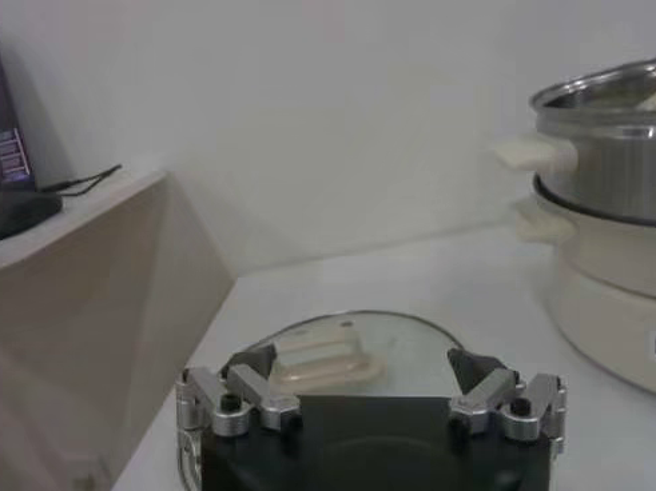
the point at x=428, y=351 depth estimate ... 0.44 m
the point at x=111, y=202 depth estimate ... 0.57 m
the point at x=377, y=163 depth estimate ... 0.67 m
the point at x=52, y=144 depth estimate ... 0.72 m
